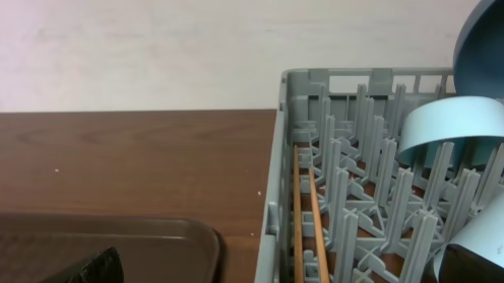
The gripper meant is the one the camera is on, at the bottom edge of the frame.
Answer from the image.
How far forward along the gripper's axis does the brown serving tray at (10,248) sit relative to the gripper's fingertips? around 186 mm
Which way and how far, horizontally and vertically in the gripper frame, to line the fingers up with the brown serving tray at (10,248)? left 266 mm, down 151 mm
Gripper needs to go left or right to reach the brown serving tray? left
